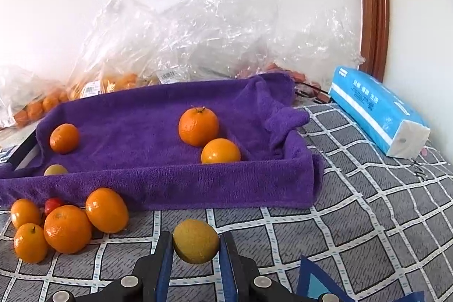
Would it be false to say the big orange at pixel x=67, y=227 is to the left of the small yellow fruit at pixel x=196, y=242 from the camera's view?
Answer:
No
Which vertical rule-of-thirds line is the big orange at pixel x=67, y=227 nearer to: right or left?
Answer:
Left
